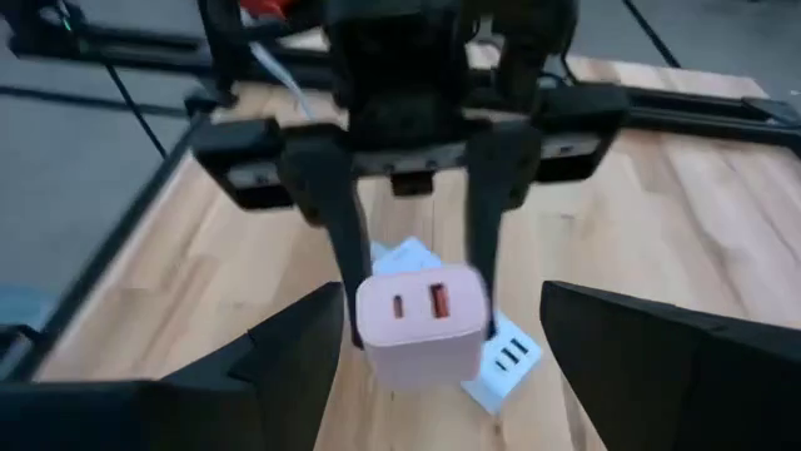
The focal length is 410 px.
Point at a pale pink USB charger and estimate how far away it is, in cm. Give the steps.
Position in the image: (421, 307)
Edges: (362, 336), (487, 319)
Apparent size = sqrt((487 - 362)^2 + (336 - 319)^2) = 126 px
Physical size ≈ 4.0 cm
Distance from the camera = focal length * physical size / apparent size = 410 * 4.0 / 126 = 13.0 cm
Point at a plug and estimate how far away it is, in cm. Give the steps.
Position in the image: (513, 352)
Edges: (470, 395), (521, 331)
Apparent size = sqrt((521 - 470)^2 + (395 - 331)^2) = 82 px
Physical size ≈ 5.5 cm
Distance from the camera = focal length * physical size / apparent size = 410 * 5.5 / 82 = 27.5 cm
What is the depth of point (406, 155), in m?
0.189
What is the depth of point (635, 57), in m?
2.357
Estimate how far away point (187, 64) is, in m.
0.504
